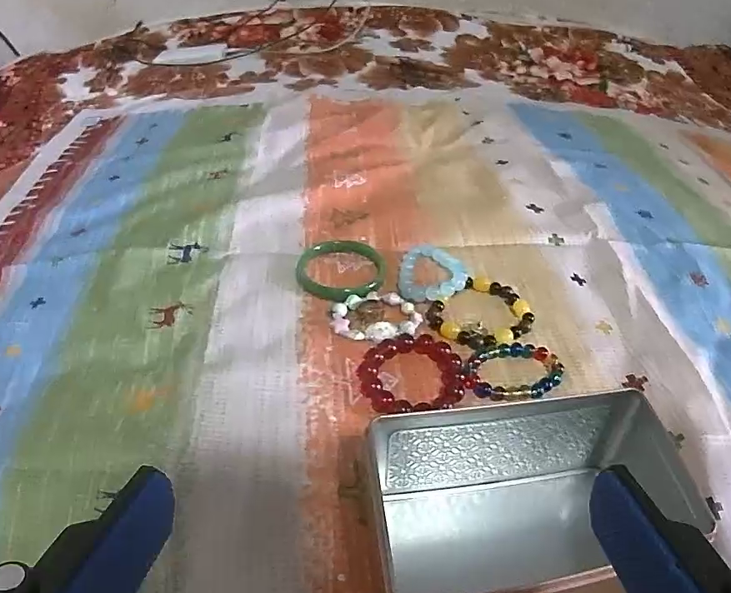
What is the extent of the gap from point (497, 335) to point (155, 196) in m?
0.381

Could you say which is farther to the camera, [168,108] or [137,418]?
[168,108]

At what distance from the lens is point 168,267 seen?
16.28 inches

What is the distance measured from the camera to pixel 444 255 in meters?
0.432

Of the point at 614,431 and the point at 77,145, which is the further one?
the point at 77,145

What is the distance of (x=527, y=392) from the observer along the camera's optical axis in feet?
1.043

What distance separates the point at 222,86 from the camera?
0.810 m

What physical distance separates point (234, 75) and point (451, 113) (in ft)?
1.324

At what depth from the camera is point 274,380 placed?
32.2 cm

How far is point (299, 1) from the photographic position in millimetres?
991

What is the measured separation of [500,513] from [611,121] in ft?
2.454

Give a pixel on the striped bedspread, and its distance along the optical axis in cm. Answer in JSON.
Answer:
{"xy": [174, 364], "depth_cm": 32.9}

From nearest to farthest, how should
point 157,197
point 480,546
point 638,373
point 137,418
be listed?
point 480,546, point 137,418, point 638,373, point 157,197

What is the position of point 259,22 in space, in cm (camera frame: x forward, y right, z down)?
(96.6, -22.7, -58.5)

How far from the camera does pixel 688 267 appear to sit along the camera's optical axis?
0.439m

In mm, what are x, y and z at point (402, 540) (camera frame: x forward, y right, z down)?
(235, 18, 121)

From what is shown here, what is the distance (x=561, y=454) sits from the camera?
251 mm

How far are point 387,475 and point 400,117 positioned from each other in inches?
22.07
